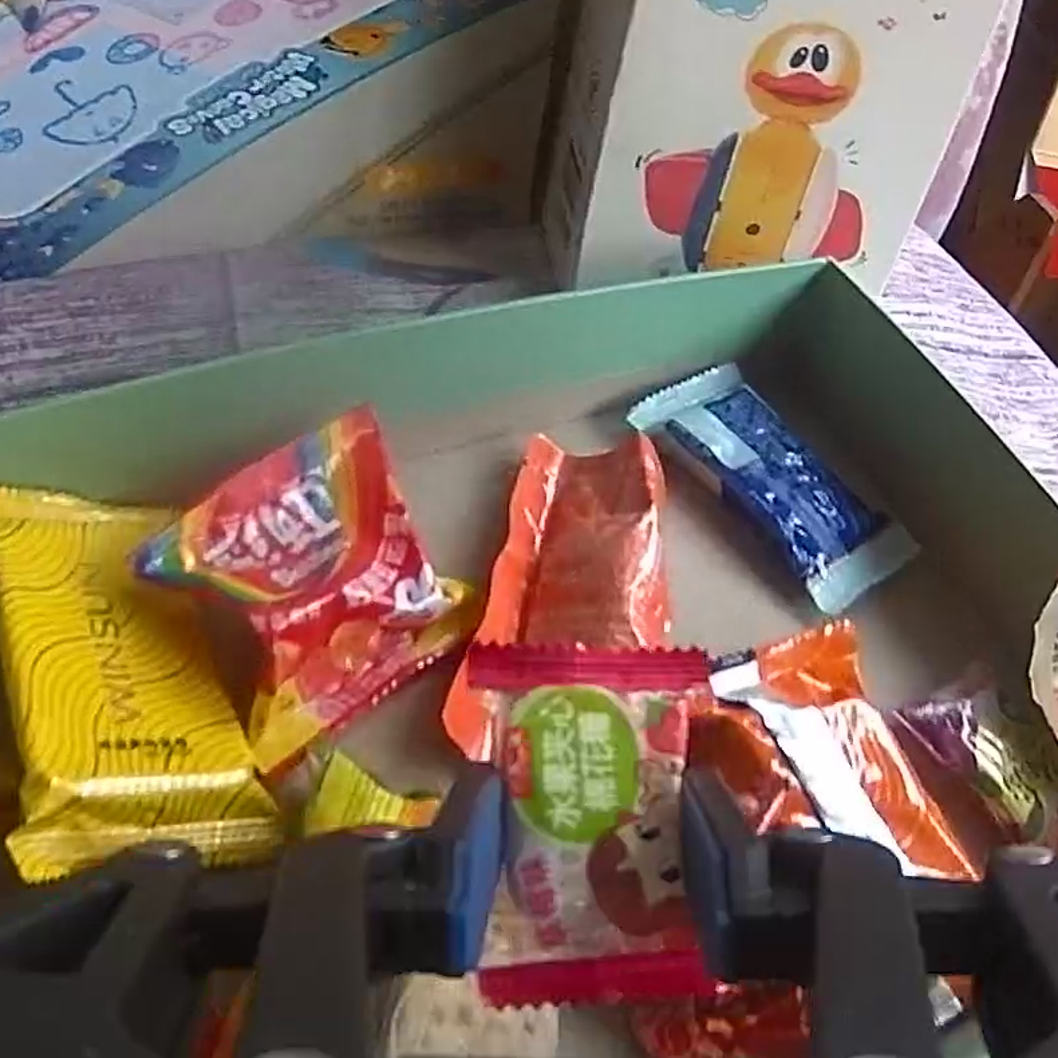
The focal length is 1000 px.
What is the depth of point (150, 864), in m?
0.091
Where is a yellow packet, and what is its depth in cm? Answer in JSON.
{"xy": [131, 743], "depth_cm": 20.9}
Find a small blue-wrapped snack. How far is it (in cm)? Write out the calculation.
Location: (711, 423)
Opposite edges: (674, 386), (876, 583)
Size in the image = √((876 - 674)² + (583 - 386)²) = 282 px
Actual size ≈ 9.6 cm
Distance from the camera = focal length × actual size / size in the image = 1000 × 9.6 / 282 = 34.0 cm
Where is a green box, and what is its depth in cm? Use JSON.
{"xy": [458, 387], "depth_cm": 30.4}
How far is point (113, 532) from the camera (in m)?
0.251
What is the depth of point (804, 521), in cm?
31.0
